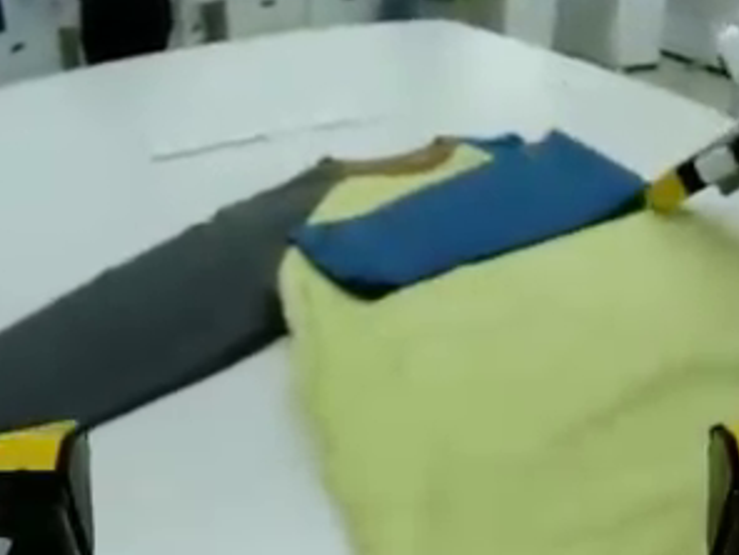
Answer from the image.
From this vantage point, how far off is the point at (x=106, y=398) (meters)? 0.241 meters.
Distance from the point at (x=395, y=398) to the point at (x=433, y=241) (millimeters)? 139 millimeters.
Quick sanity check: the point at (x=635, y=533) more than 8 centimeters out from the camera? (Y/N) Y.
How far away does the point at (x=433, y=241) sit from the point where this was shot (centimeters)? 35.1 centimeters.
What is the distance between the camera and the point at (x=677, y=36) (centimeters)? 398.5 centimeters.
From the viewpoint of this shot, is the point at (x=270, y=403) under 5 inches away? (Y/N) N.
